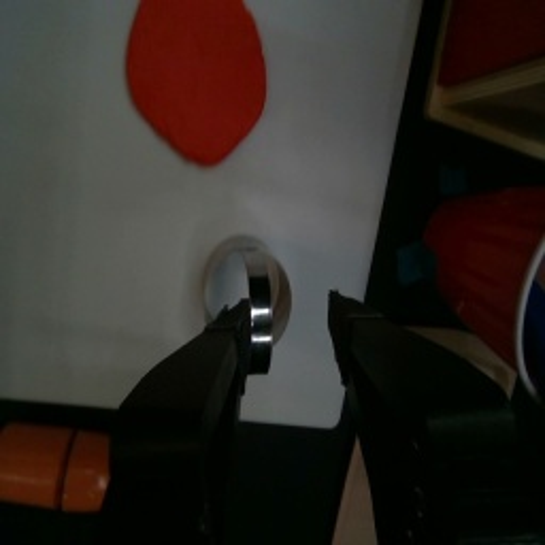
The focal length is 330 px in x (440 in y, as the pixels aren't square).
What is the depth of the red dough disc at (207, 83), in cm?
21.7
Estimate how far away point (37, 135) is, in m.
0.209
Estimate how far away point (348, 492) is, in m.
0.289
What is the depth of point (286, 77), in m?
0.237
